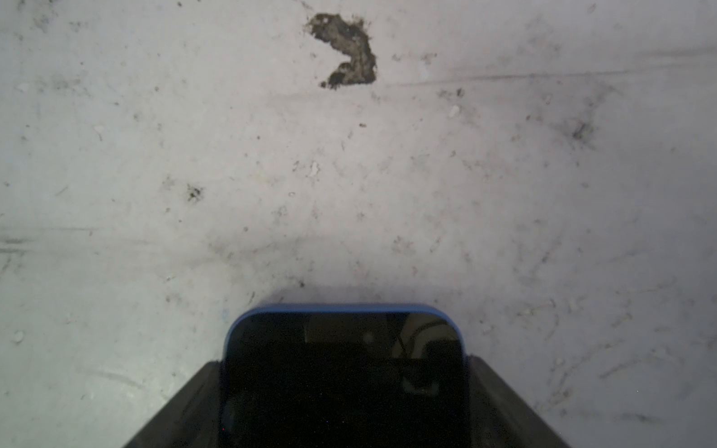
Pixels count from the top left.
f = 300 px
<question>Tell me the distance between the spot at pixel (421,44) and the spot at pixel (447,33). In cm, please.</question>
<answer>Around 1.1 cm.</answer>
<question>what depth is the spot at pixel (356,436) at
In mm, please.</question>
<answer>Around 91 mm.</answer>
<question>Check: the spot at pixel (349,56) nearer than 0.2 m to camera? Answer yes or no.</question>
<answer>Yes.</answer>
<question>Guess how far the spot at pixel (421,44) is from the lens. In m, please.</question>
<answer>Around 0.110 m.</answer>
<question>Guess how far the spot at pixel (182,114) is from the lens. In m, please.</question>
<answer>Around 0.105 m.</answer>
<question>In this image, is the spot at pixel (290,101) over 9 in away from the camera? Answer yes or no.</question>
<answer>No.</answer>
